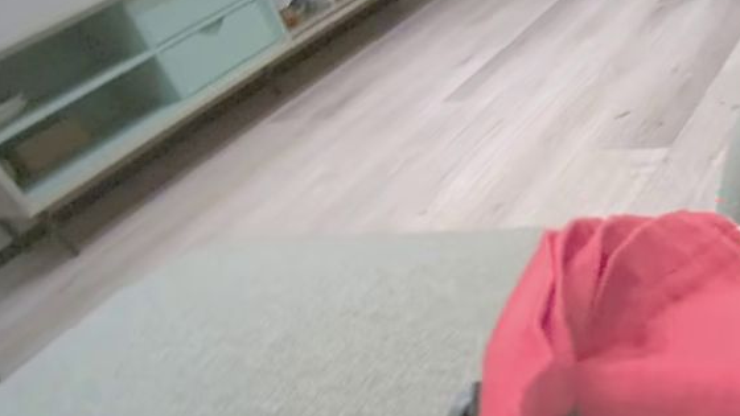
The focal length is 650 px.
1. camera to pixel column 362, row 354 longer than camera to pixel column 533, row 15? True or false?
False.
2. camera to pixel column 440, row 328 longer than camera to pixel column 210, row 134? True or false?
False.
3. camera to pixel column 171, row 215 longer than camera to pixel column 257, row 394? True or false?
True.
